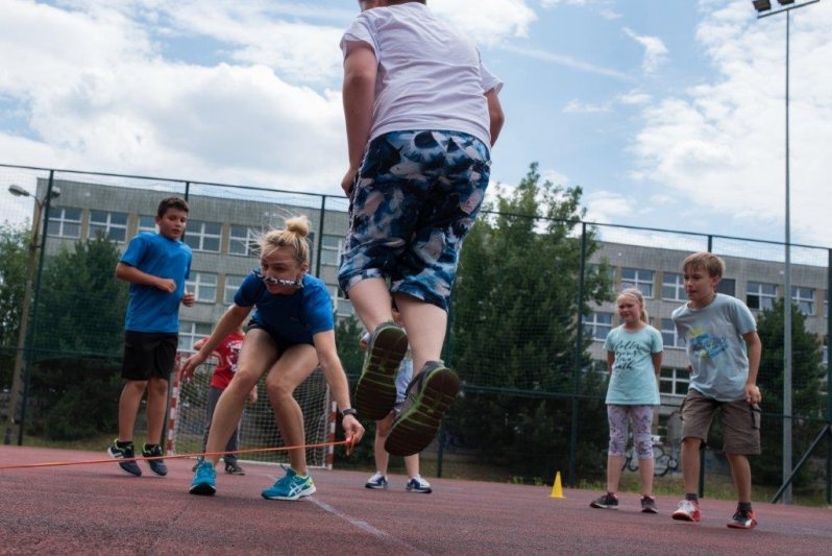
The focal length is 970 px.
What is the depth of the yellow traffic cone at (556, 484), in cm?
950.8
